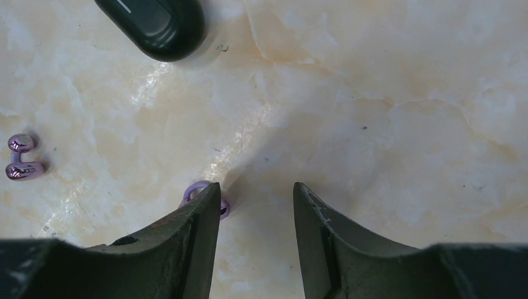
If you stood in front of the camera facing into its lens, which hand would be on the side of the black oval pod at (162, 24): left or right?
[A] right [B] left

A

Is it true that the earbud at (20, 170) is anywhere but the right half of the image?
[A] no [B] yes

B

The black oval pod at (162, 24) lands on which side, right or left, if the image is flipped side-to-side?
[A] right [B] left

A

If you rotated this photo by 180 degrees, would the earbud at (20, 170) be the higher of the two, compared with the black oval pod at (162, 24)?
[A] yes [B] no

A

